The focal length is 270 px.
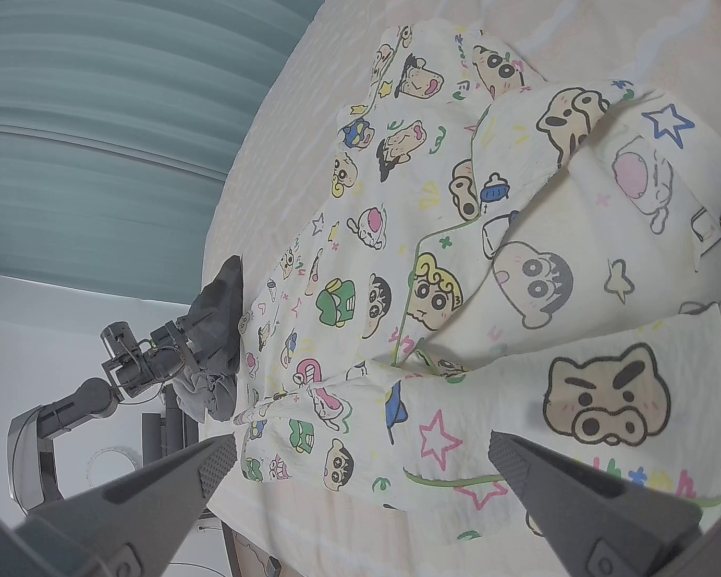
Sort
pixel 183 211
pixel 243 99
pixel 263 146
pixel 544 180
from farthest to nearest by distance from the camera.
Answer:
pixel 183 211 > pixel 243 99 > pixel 263 146 > pixel 544 180

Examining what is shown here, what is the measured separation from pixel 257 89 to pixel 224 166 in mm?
517

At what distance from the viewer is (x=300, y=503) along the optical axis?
267 millimetres

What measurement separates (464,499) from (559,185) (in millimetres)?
167

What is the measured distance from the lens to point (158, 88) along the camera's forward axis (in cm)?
97.2

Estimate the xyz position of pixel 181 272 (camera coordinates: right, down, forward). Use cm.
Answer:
(-158.9, -15.9, 213.1)

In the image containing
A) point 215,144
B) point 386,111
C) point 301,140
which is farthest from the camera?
point 215,144

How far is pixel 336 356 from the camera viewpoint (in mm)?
253

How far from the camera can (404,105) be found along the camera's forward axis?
21.5cm

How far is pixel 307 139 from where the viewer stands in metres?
0.435

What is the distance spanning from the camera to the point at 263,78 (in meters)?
1.127

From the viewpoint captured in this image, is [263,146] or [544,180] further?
[263,146]

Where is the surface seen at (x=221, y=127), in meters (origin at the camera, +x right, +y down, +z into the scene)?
(-0.765, -0.904, 1.281)

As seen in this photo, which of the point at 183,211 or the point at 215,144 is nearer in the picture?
the point at 215,144

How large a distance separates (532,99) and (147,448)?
2.806 metres

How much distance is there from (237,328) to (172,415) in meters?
2.171

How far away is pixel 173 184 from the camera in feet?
4.769

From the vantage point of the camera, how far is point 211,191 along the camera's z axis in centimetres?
158.6

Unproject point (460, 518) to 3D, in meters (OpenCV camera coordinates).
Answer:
(0.050, 0.112, 0.101)

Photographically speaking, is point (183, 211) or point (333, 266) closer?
point (333, 266)

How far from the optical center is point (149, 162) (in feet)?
4.149

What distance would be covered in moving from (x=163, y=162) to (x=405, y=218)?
177.8 cm

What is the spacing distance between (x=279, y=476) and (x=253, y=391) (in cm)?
18.9
